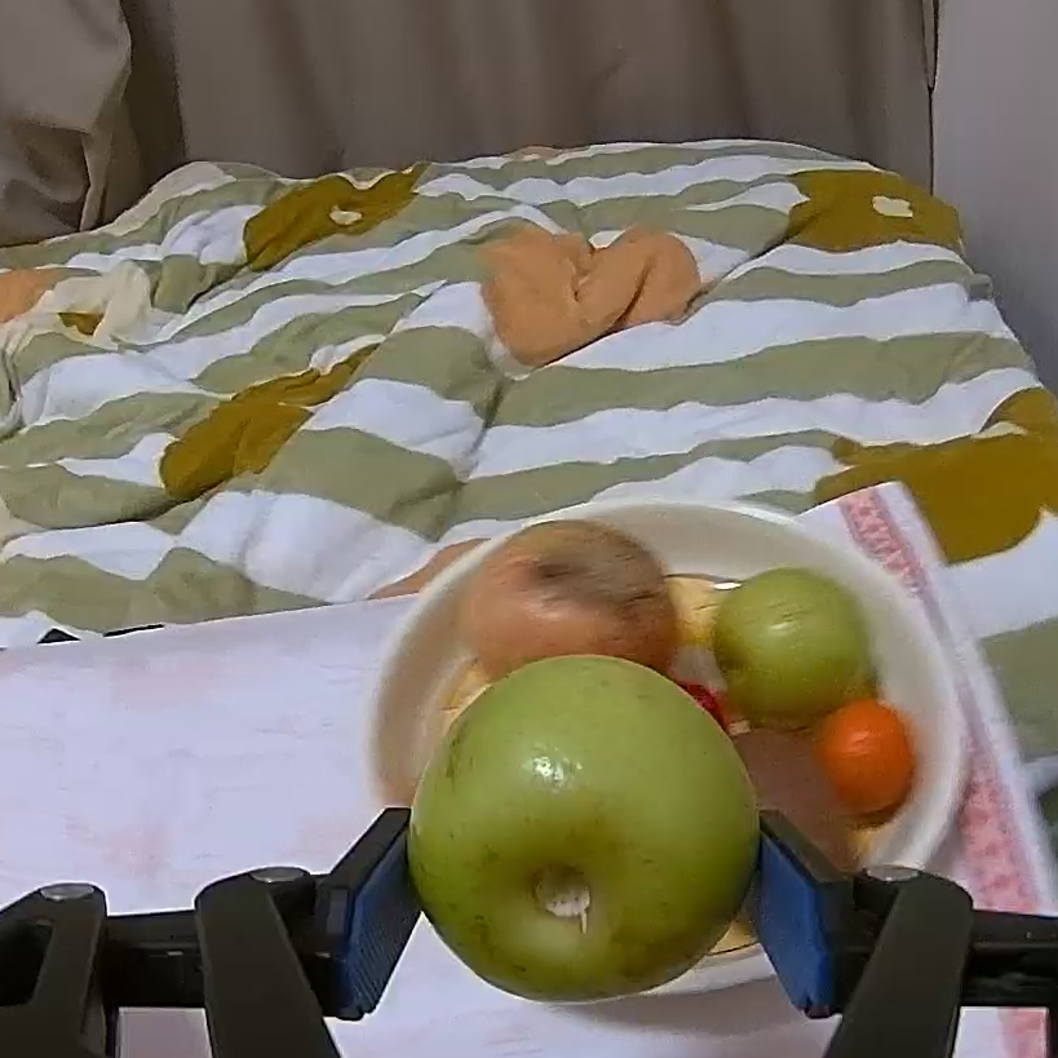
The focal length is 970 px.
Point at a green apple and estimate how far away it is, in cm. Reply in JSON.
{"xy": [580, 853], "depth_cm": 11.5}
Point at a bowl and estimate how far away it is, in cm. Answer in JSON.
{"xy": [695, 538], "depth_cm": 38.1}
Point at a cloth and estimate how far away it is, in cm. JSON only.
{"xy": [158, 765], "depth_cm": 35.5}
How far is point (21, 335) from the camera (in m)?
0.945
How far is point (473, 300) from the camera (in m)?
0.840
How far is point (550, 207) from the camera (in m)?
1.053
